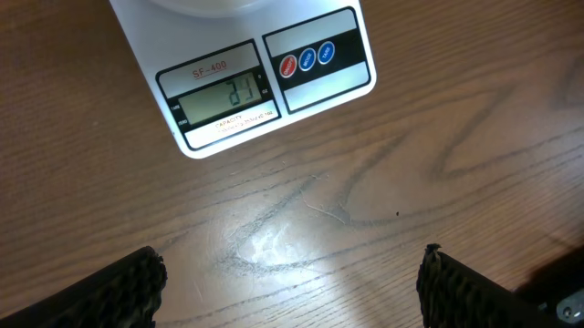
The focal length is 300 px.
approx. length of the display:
2 in
